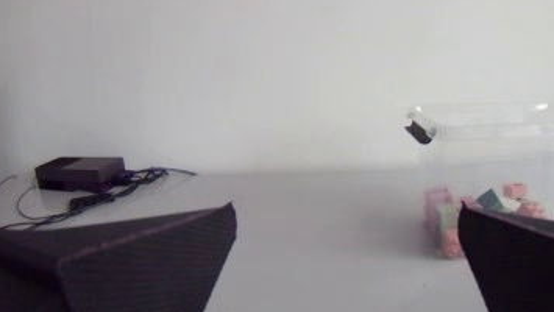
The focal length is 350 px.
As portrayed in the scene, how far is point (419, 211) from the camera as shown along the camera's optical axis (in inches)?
21.64

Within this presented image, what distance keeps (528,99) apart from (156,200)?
2.912ft

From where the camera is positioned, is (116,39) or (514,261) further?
(116,39)

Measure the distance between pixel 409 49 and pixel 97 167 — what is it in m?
0.766

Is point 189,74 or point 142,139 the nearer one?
point 189,74

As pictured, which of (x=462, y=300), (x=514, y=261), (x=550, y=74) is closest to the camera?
(x=514, y=261)

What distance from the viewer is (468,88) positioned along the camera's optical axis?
28.17 inches

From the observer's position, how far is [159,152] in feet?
2.854

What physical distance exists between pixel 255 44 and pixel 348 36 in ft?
0.688

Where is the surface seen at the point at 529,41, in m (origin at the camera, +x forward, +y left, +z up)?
(0.657, -0.598, 0.271)

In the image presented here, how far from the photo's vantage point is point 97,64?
2.750 ft

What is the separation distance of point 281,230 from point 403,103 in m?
0.416

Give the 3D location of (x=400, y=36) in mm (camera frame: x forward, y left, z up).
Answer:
(711, -266, 263)

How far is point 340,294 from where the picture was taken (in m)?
0.373

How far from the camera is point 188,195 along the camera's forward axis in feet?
2.362

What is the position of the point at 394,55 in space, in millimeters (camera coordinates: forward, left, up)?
(724, -254, 222)

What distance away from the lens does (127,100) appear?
84.9 cm

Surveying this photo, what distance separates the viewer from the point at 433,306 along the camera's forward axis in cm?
32.2

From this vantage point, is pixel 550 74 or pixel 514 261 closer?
pixel 514 261

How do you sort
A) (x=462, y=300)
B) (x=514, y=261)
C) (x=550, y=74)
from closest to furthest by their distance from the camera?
(x=514, y=261), (x=462, y=300), (x=550, y=74)

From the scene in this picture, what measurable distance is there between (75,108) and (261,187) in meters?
0.592

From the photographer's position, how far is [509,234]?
0.219 ft

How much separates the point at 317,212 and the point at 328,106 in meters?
0.279
